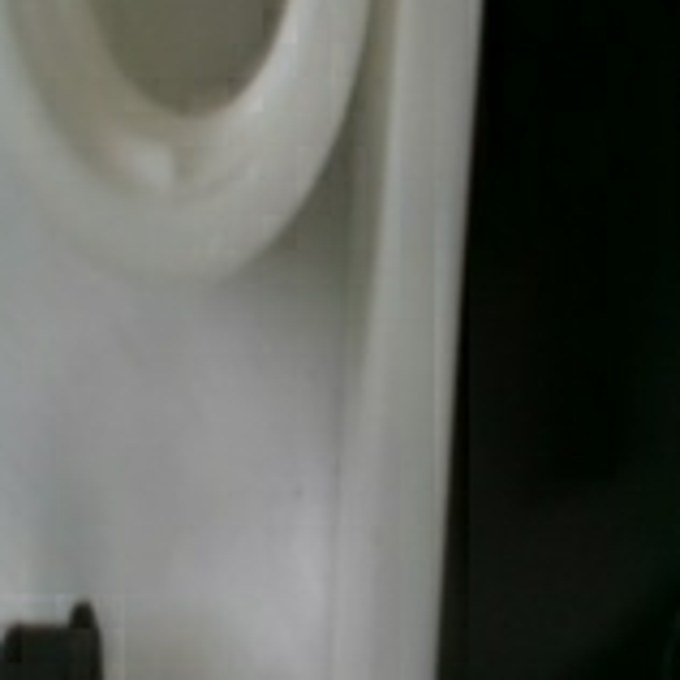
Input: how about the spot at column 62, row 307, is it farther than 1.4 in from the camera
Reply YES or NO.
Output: YES.
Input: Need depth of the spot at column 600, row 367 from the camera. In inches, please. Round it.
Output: It's about 3 in away.
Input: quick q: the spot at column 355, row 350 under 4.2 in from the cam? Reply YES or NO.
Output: YES.
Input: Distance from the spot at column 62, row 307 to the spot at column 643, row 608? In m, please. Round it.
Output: About 0.07 m.
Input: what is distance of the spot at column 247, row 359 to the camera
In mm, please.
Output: The depth is 81 mm.
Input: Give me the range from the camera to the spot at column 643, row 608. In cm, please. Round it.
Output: The depth is 9 cm.
